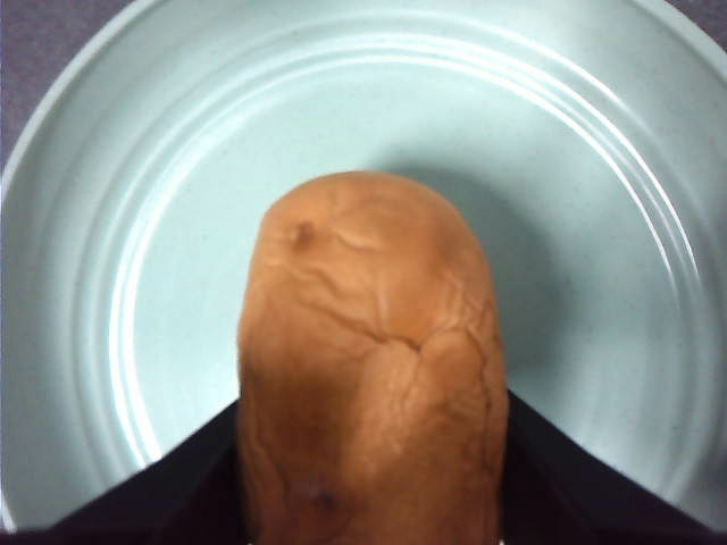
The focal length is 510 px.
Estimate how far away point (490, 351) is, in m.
0.085
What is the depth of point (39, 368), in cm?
14.2
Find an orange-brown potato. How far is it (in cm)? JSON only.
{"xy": [372, 419], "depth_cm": 7.6}
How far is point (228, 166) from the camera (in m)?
0.134
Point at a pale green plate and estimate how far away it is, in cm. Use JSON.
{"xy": [566, 119], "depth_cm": 11.5}
